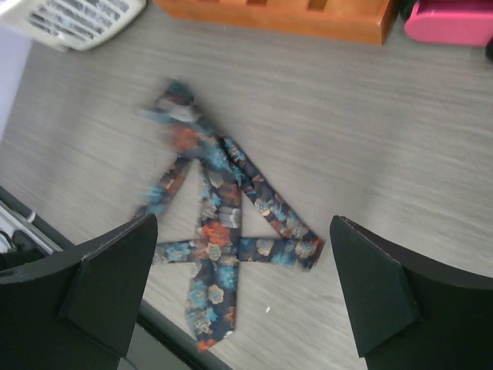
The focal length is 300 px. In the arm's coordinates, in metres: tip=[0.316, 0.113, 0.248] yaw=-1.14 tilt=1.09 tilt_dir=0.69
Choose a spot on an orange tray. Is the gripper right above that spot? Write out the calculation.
Orange tray: pixel (363, 21)
Spot straight below the gripper: (330, 227)
Gap right in the image ≈ 0.051 m
Gap up in the image ≈ 0.217 m
Image right, in the arm's axes = (cos(yaw), sin(yaw)) = (cos(-1.14), sin(-1.14)) = (0.418, -0.909)
Image up, in the arm's axes = (-sin(yaw), cos(yaw)) = (0.909, 0.418)
Move = gap right × image right + gap up × image up = 0.051 × (0.418, -0.909) + 0.217 × (0.909, 0.418) = (0.219, 0.044) m
Target = tip + move = (0.316, 0.113) + (0.219, 0.044) = (0.535, 0.157) m
Length of the move = √(0.219² + 0.044²) = 0.223 m
Lined up (within 0.02 m)? 0.223 ≥ 0.02, so no
